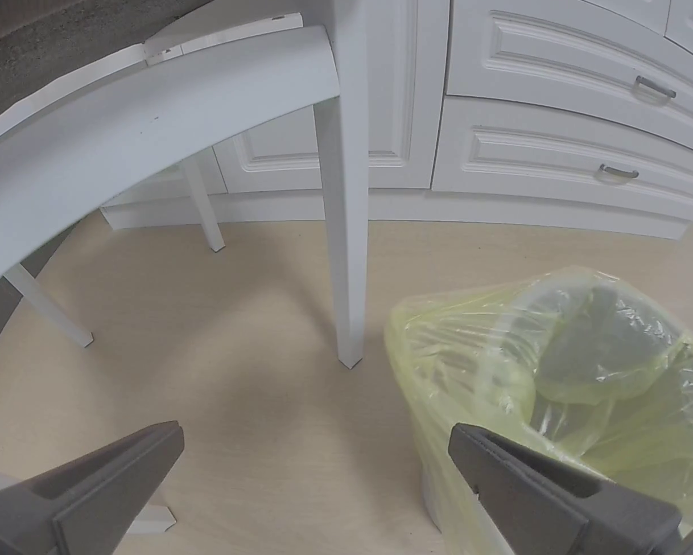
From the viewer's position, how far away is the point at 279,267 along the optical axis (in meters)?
0.544

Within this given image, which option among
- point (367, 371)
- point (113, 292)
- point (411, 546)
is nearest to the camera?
point (411, 546)

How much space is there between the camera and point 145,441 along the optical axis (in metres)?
0.066

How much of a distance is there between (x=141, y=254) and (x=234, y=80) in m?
0.643

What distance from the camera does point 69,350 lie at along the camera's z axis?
0.413 metres

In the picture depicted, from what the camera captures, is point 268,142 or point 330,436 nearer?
point 330,436

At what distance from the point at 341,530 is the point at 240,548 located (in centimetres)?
12.1

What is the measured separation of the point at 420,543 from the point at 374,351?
257mm

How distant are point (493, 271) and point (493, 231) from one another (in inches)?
4.71

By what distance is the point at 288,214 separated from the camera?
2.036 feet

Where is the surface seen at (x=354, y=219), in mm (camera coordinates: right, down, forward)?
(6, -44, 220)

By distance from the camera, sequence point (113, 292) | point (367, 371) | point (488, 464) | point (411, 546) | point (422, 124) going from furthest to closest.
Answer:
point (113, 292) > point (422, 124) > point (367, 371) > point (411, 546) > point (488, 464)

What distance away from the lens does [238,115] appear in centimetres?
11.2

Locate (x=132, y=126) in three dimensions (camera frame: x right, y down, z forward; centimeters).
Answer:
(-7.3, -5.4, 8.0)

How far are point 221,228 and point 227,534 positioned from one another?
579mm

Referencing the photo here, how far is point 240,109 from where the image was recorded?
111 mm

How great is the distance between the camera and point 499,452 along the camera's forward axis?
0.069 m

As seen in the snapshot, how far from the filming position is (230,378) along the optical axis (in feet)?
1.299

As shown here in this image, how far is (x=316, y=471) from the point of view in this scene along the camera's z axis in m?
0.315

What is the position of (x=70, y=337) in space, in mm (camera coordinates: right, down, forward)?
(-497, 109, 393)

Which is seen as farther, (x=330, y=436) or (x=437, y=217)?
(x=437, y=217)

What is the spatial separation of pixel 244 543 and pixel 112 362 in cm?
36.7

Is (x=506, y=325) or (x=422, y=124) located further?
(x=422, y=124)
